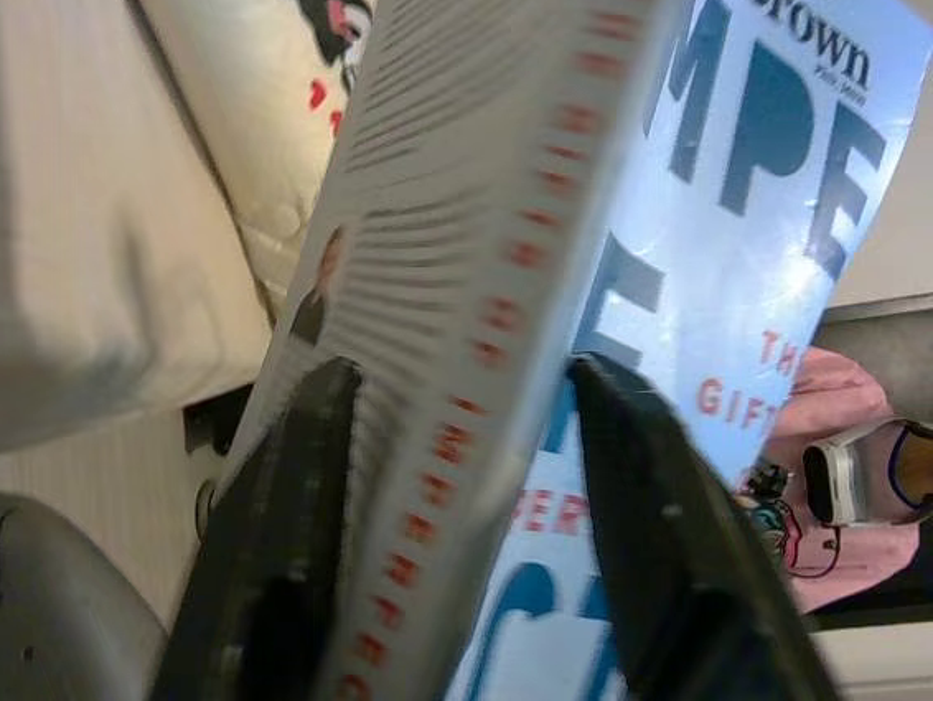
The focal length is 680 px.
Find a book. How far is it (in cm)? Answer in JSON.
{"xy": [623, 131], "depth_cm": 10.2}
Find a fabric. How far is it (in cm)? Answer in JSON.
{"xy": [66, 287], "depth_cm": 24.1}
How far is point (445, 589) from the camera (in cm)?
9.1
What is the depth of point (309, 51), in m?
0.45
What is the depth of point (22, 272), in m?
0.21
